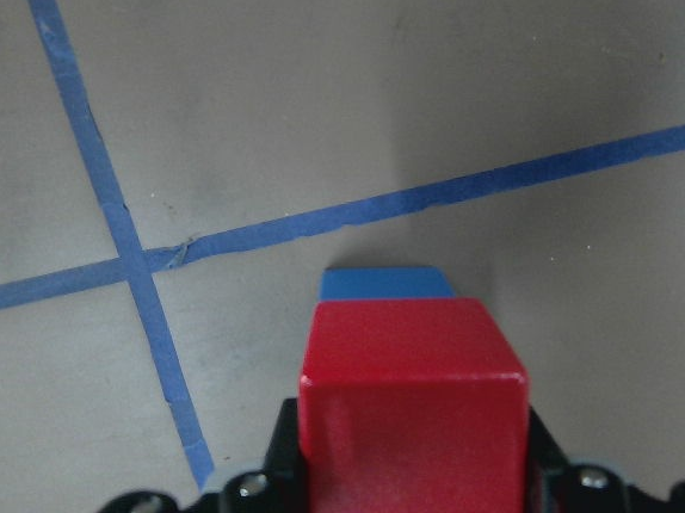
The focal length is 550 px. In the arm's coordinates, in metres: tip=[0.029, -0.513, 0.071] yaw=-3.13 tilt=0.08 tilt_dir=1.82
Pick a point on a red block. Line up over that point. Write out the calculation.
Red block: pixel (415, 412)
Where the gripper would land: (388, 335)
Error right in the picture ≈ -0.001 m
Error up in the picture ≈ 0.027 m, after correcting for the viewing angle (in raw pixels, the point is below the landing spot)
Picture right, in the arm's axes = (cos(yaw), sin(yaw)) = (cos(-3.13), sin(-3.13)) = (-1.000, -0.012)
Picture up, in the arm's axes = (-sin(yaw), cos(yaw)) = (0.012, -1.000)
Move = error right × picture right + error up × picture up = -0.001 × (-1.000, -0.012) + 0.027 × (0.012, -1.000) = (0.001, -0.027) m
Target = tip + move = (0.029, -0.513) + (0.001, -0.027) = (0.030, -0.540) m
Length of the move = √(0.001² + (-0.027)²) = 0.027 m
Already lined up (within 0.02 m)? 0.027 ≥ 0.02, so no
